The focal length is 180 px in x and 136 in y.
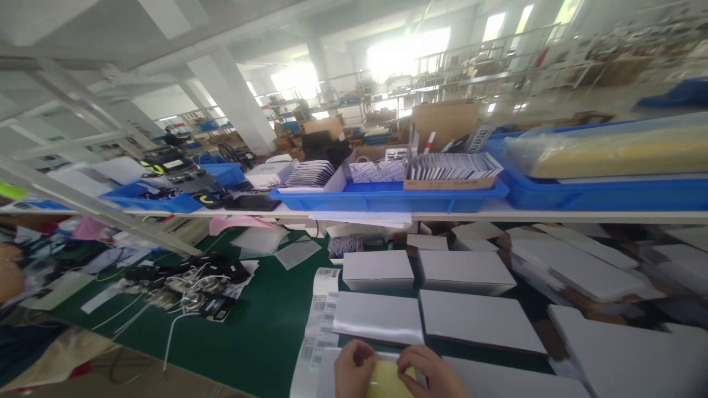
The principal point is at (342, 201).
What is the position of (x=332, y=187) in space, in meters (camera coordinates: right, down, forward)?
(-0.023, -0.043, 0.394)

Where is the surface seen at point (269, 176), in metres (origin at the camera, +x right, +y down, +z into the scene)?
(-0.210, -0.097, 0.501)

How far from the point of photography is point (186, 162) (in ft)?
1.430

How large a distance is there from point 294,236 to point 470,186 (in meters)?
0.906

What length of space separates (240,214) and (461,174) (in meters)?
0.539

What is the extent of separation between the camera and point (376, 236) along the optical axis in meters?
0.842

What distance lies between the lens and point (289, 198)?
1.264 feet

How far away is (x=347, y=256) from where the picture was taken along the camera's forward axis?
24.81 inches

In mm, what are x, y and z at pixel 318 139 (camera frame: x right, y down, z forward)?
(-67, -231, 488)

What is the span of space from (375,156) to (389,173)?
10.7 cm

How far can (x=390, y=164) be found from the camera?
1.358 ft

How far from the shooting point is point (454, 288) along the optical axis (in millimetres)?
524

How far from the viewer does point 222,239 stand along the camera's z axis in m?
1.108

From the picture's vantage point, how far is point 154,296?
0.743 meters

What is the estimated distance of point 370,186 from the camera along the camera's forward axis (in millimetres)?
456

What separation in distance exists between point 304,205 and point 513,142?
1.549 feet
